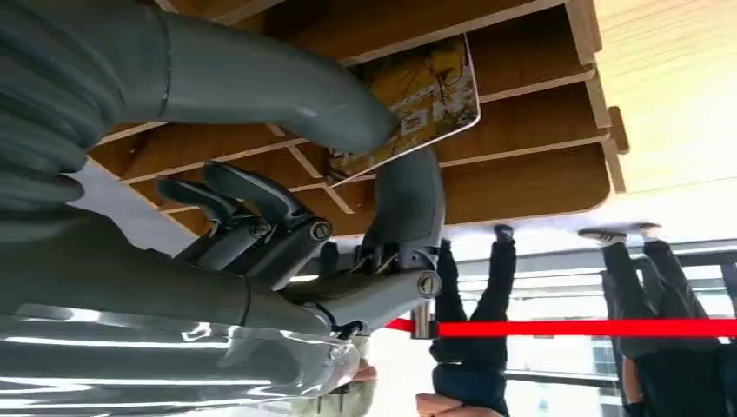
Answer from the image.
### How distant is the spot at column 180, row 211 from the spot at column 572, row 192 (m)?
About 0.202 m

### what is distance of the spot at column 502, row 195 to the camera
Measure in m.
About 0.169 m

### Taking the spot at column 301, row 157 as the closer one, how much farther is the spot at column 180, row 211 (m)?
About 0.047 m

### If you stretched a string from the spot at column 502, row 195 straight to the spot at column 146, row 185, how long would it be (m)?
About 0.189 m

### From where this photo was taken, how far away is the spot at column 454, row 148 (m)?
About 0.151 m

